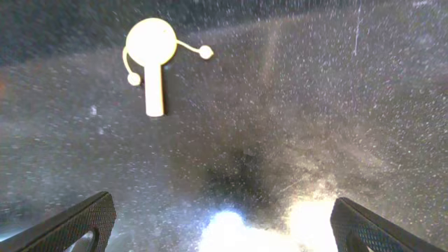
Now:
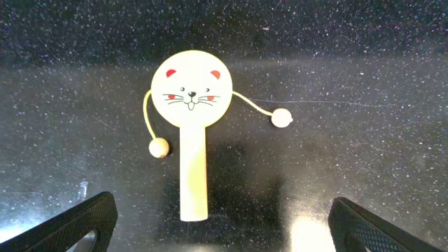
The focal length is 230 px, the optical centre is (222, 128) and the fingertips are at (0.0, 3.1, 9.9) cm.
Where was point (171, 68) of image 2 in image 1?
[136, 31]
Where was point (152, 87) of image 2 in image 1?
[126, 44]
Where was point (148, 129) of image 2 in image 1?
[126, 68]
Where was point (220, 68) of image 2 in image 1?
[166, 28]
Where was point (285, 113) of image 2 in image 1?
[207, 50]
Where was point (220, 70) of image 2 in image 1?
[166, 29]
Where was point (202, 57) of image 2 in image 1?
[155, 22]
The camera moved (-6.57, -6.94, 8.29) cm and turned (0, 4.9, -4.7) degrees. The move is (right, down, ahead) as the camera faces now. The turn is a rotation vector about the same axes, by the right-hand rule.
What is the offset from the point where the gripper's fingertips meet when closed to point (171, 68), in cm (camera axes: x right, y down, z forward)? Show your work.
Same point in image 1: (136, 31)
Lens distortion: small
Without the rotation = (136, 31) rotated by (0, -4.9, 4.7) degrees = (121, 20)
Shift in x = 121 − 171 = -50 px
Pixels from centre = 121 − 222 = -101 px
Depth = (focal length × move right − pixels from centre × move ahead) ÷ shift = (230 × (-6.57) − (-101) × 8.29) ÷ (-50) = (-1511.1 − (-837.29)) ÷ (-50) = -673.81 ÷ (-50) = 13.5 cm
Right of the camera = (x − centre x) × depth ÷ focal length = (171 − 222) × 13.5 ÷ 230 = -3.0 cm
Down from the camera = (y − centre y) × depth ÷ focal length = (68 − 128) × 13.5 ÷ 230 = -3.5 cm
Offset = (right, down, depth) − fingertips = (-3.0, -3.5, 13.5) − (0.0, 3.1, 9.9) = (-3.0, -6.6, 3.6) cm
Would closing now pinch that exact spot? no
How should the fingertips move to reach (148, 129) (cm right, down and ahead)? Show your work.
Same point in image 1: (126, 68)
Lens distortion: small
Without the rotation = (126, 68) rotated by (0, -4.9, 4.7) degrees = (108, 57)
Shift in y = 57 − 129 = -72 px
Pixels from centre = 57 − 128 = -71 px
Depth = (focal length × move down − pixels from centre × move ahead) ÷ shift = (230 × (-6.94) − (-71) × 8.29) ÷ (-72) = (-1596.2 − (-588.59)) ÷ (-72) = -1007.61 ÷ (-72) = 14.0 cm
Right of the camera = (x − centre x) × depth ÷ focal length = (148 − 222) × 14.0 ÷ 230 = -4.5 cm
Down from the camera = (y − centre y) × depth ÷ focal length = (129 − 128) × 14.0 ÷ 230 = 0.1 cm
Offset = (right, down, depth) − fingertips = (-4.5, 0.1, 14.0) − (0.0, 3.1, 9.9) = (-4.5, -3.0, 4.1) cm
Would closing now pinch that exact spot? no
